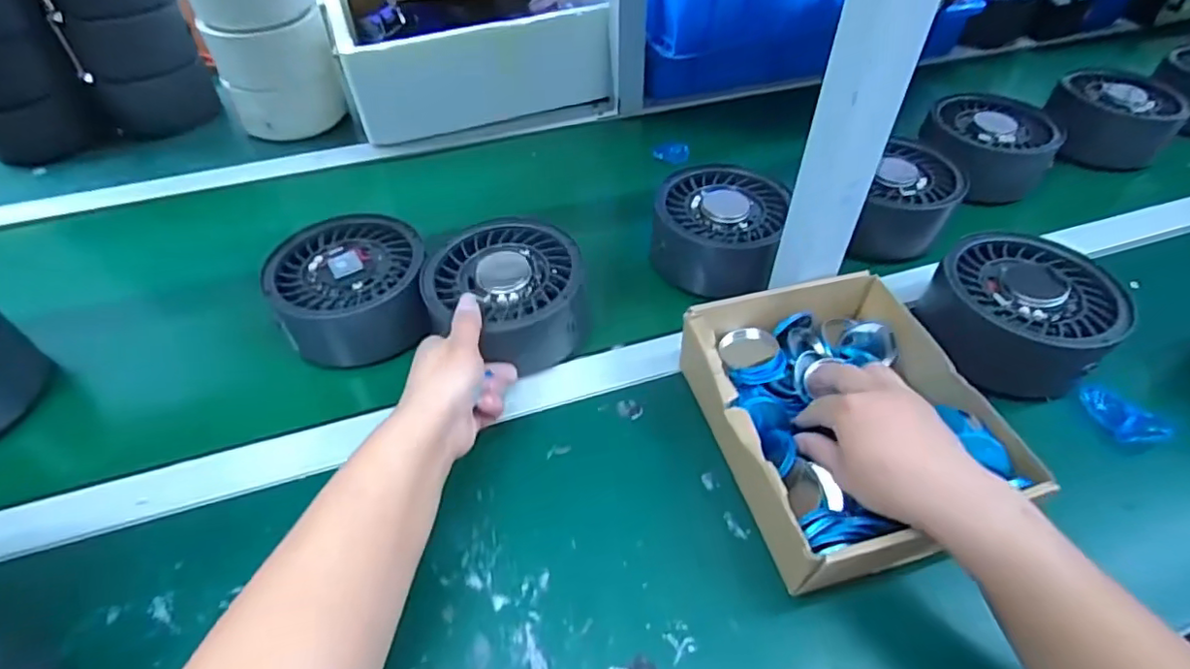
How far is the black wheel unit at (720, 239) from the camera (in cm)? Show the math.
Edge pixels: (652, 227), (784, 227)
True size: about 13.5 cm
Size in the image = 784 - 652 = 132 px
Focal length: about 590 px
Distance from the camera = focal length * true size / size in the image = 590 * 13.5 / 132 = 60.3 cm
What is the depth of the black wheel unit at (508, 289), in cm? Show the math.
Edge pixels: (421, 295), (583, 295)
True size: about 14.7 cm
Size in the image = 583 - 421 = 162 px
Distance from the camera = focal length * true size / size in the image = 590 * 14.7 / 162 = 53.5 cm
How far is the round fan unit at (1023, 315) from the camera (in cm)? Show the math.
Edge pixels: (957, 243), (1087, 373)
True size: about 16.2 cm
Size in the image = sqrt((1087 - 957)^2 + (373 - 243)^2) = 184 px
Distance from the camera = focal length * true size / size in the image = 590 * 16.2 / 184 = 51.9 cm
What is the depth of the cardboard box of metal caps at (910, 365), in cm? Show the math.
Edge pixels: (798, 284), (929, 557)
True size: about 23.0 cm
Size in the image = sqrt((929 - 798)^2 + (557 - 284)^2) = 303 px
Distance from the camera = focal length * true size / size in the image = 590 * 23.0 / 303 = 44.8 cm
